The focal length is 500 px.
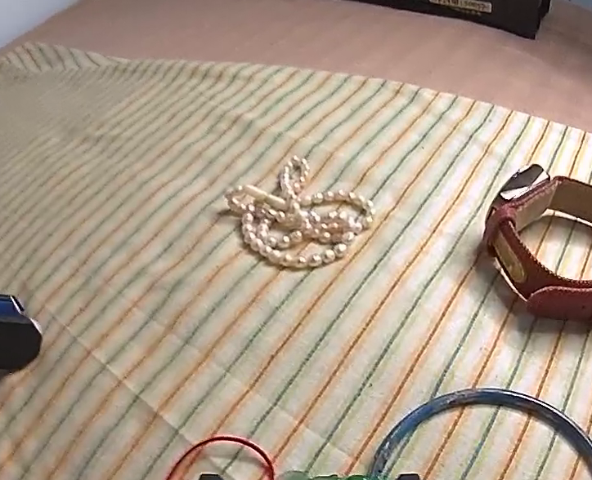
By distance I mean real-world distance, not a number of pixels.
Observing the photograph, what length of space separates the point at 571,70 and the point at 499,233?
200 millimetres

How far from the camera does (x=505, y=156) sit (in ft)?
0.667

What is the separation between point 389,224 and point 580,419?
0.305 ft

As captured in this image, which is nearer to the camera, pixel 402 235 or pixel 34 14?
pixel 402 235

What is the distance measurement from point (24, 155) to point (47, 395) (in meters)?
0.158

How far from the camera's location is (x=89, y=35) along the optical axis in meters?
0.370

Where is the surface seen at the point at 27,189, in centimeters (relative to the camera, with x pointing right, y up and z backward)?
(-13.1, 3.1, -22.3)

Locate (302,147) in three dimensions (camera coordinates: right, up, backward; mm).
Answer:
(2, 41, -216)

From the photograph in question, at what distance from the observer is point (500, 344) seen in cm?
13.9

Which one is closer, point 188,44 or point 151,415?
point 151,415

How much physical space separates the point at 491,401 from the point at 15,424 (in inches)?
5.77

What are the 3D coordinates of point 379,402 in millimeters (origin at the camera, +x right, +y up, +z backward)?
(23, -44, -130)

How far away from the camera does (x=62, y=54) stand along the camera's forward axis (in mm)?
342

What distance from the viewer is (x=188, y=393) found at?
13.8 centimetres

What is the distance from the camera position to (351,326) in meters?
0.148

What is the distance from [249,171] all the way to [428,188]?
0.238ft

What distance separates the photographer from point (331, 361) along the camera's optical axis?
14.1cm

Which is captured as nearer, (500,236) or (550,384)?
(550,384)

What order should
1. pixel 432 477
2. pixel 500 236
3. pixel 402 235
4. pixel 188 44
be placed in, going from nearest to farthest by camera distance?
pixel 432 477, pixel 500 236, pixel 402 235, pixel 188 44

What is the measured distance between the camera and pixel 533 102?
243mm

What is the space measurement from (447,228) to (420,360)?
57 mm

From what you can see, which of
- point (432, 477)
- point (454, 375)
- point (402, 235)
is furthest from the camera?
point (402, 235)

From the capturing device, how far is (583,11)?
0.363 meters
